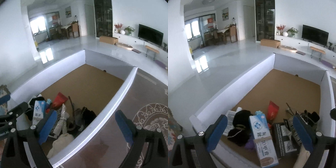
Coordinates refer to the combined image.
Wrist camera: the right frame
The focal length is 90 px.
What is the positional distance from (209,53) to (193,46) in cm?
181.6

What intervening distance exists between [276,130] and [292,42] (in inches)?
119.53

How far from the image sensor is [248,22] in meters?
3.314

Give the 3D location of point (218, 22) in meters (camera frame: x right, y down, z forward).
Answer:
(-1.993, -3.577, 3.860)

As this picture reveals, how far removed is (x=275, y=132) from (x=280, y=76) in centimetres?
30.7

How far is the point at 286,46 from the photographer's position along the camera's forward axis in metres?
2.631

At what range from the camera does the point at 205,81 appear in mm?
1642

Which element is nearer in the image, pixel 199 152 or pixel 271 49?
pixel 199 152

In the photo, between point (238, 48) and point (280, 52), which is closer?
point (280, 52)

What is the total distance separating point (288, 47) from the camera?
2.564 m

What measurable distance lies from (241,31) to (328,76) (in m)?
4.274

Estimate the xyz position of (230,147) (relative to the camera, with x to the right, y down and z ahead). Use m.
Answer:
(-0.064, 0.167, 0.183)

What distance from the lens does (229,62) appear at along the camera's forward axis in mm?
2183

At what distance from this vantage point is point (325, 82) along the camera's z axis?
0.277 metres

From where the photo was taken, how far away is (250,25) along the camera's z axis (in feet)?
11.008

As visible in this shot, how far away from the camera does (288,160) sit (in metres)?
0.139

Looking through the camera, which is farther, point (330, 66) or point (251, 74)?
point (330, 66)
